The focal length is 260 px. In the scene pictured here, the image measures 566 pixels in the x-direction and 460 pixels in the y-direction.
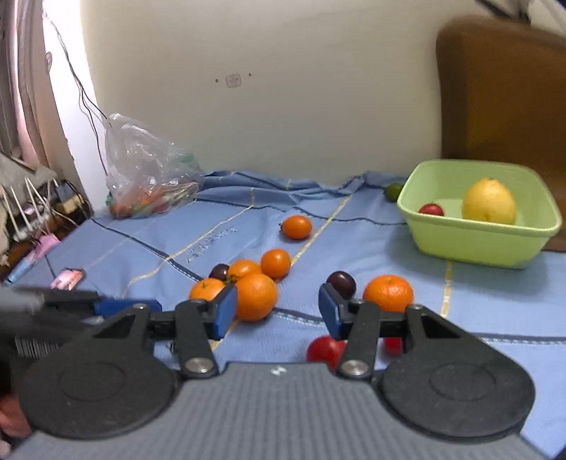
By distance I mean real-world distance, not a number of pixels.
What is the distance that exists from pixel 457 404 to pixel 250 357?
165mm

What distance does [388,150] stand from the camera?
372mm

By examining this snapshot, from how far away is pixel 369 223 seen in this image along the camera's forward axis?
1.018ft

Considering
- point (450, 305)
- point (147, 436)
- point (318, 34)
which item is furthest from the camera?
point (318, 34)

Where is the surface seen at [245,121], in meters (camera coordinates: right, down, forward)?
(-0.058, -0.199, 0.468)

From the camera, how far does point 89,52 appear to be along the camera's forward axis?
555 millimetres

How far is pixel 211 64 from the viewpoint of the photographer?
429 millimetres

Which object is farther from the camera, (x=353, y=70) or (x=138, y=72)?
(x=138, y=72)

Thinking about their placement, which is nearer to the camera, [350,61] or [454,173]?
[454,173]

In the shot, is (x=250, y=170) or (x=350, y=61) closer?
(x=350, y=61)

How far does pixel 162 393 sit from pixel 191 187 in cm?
51.0

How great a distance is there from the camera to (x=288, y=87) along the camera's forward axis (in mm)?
394

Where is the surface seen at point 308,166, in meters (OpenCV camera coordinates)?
(0.057, -0.107, 0.459)

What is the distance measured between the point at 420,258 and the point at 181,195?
17.44 inches

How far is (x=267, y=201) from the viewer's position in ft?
1.376

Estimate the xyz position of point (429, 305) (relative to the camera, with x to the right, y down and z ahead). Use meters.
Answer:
(0.122, 0.062, 0.178)

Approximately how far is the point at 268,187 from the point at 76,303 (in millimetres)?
355

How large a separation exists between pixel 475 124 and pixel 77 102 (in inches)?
39.91

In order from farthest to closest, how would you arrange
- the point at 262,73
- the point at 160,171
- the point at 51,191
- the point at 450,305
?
1. the point at 51,191
2. the point at 160,171
3. the point at 262,73
4. the point at 450,305

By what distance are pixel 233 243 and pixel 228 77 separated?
317mm

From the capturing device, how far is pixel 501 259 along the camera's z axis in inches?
6.79

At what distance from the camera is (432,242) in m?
0.215

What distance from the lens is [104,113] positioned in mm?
665
